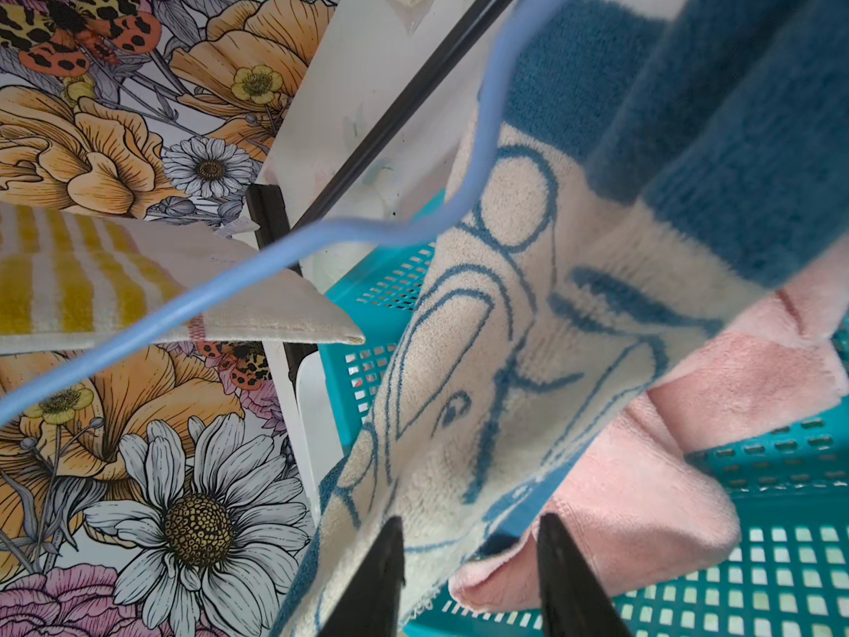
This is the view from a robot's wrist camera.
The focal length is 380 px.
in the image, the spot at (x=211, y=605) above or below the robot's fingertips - below
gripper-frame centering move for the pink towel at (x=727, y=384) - 14 centimeters right; 3 centimeters down
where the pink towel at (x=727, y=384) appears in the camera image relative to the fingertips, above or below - above
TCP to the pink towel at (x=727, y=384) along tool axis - 11 centimeters
